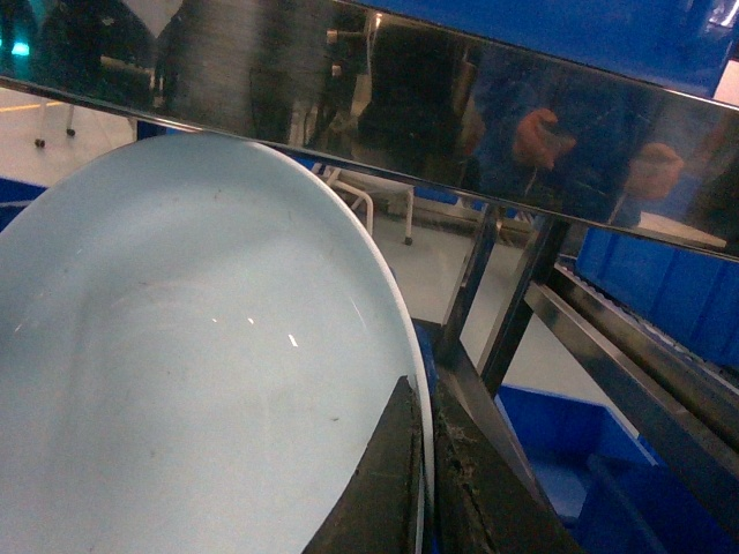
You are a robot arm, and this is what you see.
How far is the point at (243, 346) from me, looking through this camera? 13.2 cm.
How far is the point at (315, 494) from me, looking through this camera? 10.9 cm.
How far is the point at (256, 429) from me, looking through this camera? 12.4 cm.
How far is the point at (695, 421) from me, looking through this camera? 46.8 cm.
How far is the point at (223, 269) from me, looking through this camera? 13.8 cm.
How far is the point at (290, 336) from me, looking through this camera? 12.8 cm.
